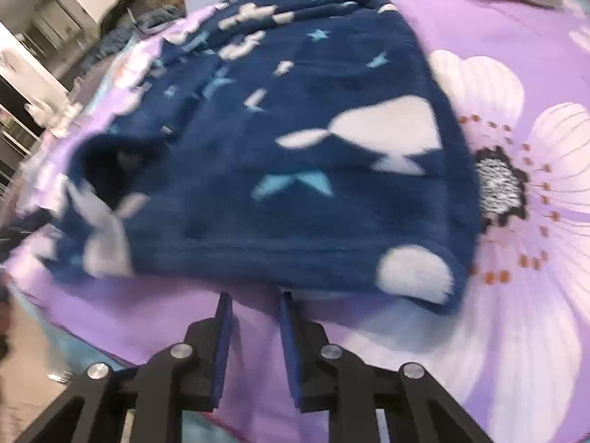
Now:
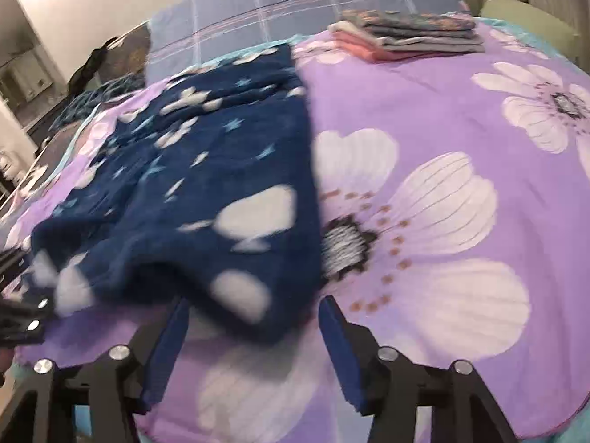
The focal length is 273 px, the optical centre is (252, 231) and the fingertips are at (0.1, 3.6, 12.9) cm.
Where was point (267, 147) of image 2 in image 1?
[377, 56]
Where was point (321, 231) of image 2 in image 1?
[472, 160]
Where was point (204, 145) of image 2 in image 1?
[285, 55]
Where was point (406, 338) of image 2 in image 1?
[563, 305]
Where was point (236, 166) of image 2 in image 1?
[340, 74]
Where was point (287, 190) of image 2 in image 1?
[422, 102]
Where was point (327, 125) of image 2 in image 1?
[437, 45]
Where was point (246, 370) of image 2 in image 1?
[397, 340]
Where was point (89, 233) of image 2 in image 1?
[140, 160]
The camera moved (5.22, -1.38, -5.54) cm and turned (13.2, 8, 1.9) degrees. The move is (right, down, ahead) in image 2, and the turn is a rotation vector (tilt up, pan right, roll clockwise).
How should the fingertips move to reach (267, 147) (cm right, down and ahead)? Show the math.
Same point in image 1: (377, 56)
Lens distortion: too large to triangulate
Estimated depth ≈ 24.8 cm
Right of the camera ≈ 1.4 cm
Down from the camera ≈ -7.9 cm
Offset = (right, down, depth) - fingertips = (1.4, -7.9, 24.8) - (0.1, 3.6, 12.9) = (1.3, -11.5, 11.9) cm
Between the fingers? no
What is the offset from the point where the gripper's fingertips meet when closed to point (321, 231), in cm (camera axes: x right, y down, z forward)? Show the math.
Same point in image 1: (472, 160)
Lens distortion: too large to triangulate
Estimated depth ≈ 18.8 cm
Right of the camera = (x - centre x) × depth / focal length = (321 - 252) × 18.8 / 273 = 4.8 cm
Down from the camera = (y - centre y) × depth / focal length = (231 - 231) × 18.8 / 273 = 0.0 cm
Offset = (right, down, depth) - fingertips = (4.8, 0.0, 18.8) - (0.1, 3.6, 12.9) = (4.7, -3.6, 5.9) cm
Between the fingers? no
